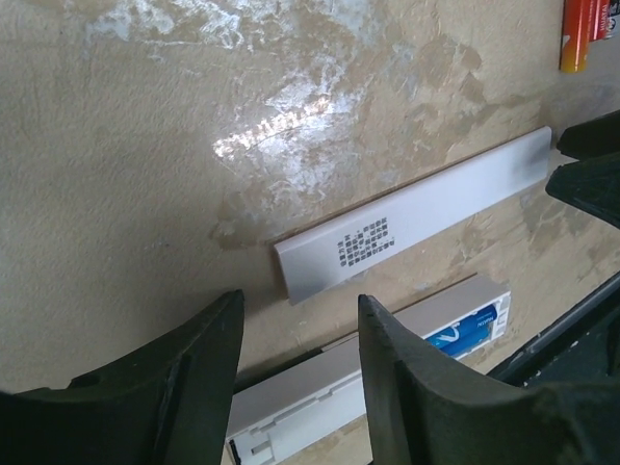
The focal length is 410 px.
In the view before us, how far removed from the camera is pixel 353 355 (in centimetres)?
17.4

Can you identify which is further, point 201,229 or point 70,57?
point 201,229

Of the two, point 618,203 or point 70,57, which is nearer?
point 70,57

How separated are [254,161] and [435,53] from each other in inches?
3.18

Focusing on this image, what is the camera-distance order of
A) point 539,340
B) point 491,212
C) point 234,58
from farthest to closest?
point 539,340
point 491,212
point 234,58

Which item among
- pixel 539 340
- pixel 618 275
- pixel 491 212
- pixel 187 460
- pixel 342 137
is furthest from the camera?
pixel 618 275

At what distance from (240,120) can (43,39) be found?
0.05 meters

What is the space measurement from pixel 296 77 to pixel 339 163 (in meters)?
0.04

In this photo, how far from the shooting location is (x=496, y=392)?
2.48 inches

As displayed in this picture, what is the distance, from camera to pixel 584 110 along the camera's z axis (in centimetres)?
20.8

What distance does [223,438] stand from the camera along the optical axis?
0.375 feet

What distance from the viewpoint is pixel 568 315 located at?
0.30 m

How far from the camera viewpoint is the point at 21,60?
0.10 m

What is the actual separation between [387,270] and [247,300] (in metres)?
0.07

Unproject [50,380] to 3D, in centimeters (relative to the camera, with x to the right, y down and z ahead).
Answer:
(-8.3, 4.7, 13.1)

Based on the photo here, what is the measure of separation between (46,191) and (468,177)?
0.16m

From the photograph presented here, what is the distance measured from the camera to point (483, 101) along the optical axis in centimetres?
17.1

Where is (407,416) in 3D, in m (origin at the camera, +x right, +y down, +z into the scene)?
(0.015, 0.029, 0.064)

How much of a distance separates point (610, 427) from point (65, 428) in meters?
0.06

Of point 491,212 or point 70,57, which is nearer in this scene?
point 70,57

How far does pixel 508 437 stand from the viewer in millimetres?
38

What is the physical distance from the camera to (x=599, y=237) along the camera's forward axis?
272 mm

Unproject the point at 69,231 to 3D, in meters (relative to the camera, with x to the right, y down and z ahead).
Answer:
(-0.069, 0.000, 0.117)
